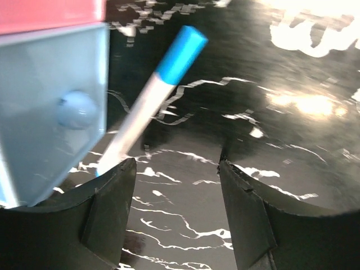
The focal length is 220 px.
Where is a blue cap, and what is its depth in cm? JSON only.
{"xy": [181, 55], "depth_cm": 11.5}
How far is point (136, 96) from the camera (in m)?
0.140
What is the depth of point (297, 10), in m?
0.105
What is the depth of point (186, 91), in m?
0.133
